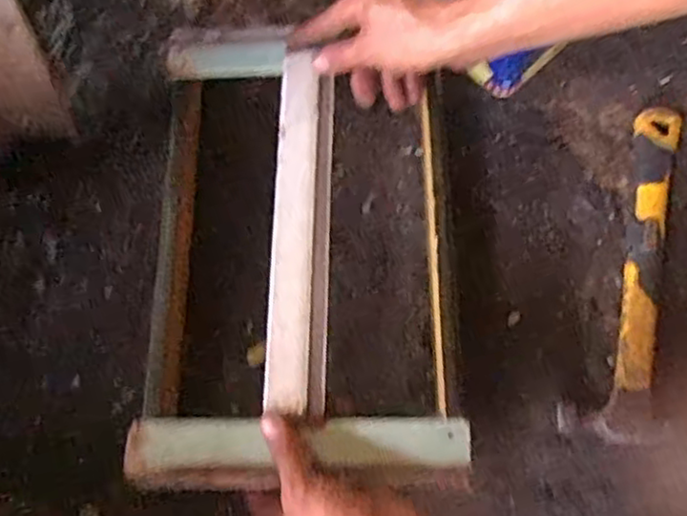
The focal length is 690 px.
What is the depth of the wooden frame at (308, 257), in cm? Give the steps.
Opposite edges: (273, 25), (273, 489)
Real size across the view ≈ 35.7 cm
Size in the image = 489 − 25 = 464 px
Distance from the camera = focal length × real size / size in the image = 690 × 35.7 / 464 = 53.1 cm
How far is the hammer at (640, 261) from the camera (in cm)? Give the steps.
Opposite edges: (638, 113), (612, 443)
Real size across the view ≈ 26.4 cm
Size in the image = √((638 − 612)² + (443 − 113)²) = 331 px
Distance from the camera = focal length × real size / size in the image = 690 × 26.4 / 331 = 55.0 cm
